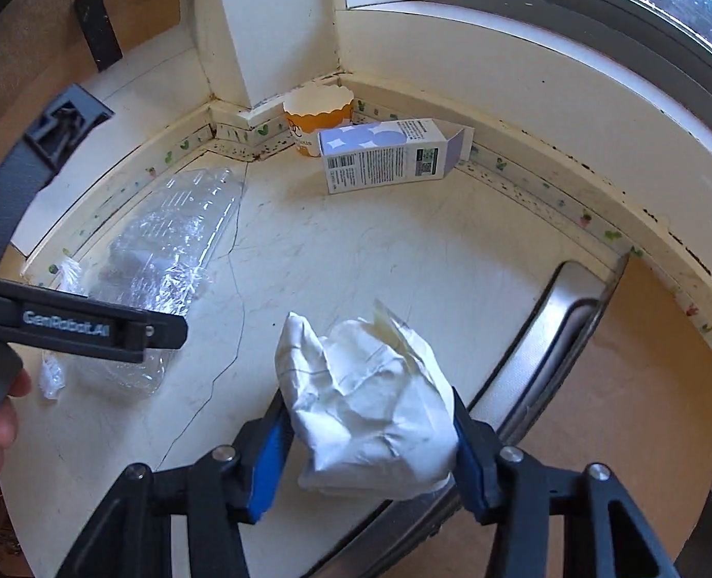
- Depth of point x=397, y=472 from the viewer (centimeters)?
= 8.3
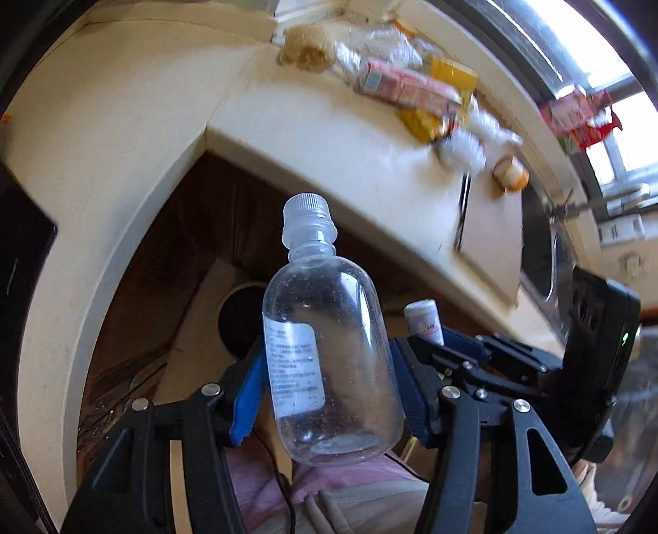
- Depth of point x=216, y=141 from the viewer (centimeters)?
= 19.5
